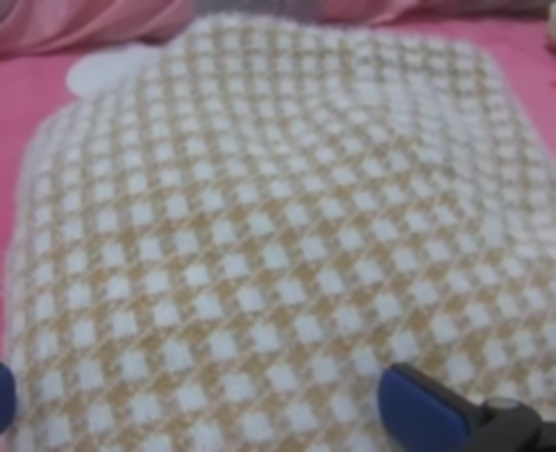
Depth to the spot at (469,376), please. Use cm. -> 14.4
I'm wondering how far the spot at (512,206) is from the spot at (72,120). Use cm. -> 17.4
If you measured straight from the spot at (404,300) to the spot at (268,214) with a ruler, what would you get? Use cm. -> 4.8
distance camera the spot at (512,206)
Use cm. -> 19.2
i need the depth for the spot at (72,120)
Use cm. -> 22.1
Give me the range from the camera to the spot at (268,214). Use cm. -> 17.2
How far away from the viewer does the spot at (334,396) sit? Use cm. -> 13.5
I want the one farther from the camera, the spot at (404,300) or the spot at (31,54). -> spot at (31,54)
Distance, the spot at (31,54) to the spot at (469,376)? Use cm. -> 49.2
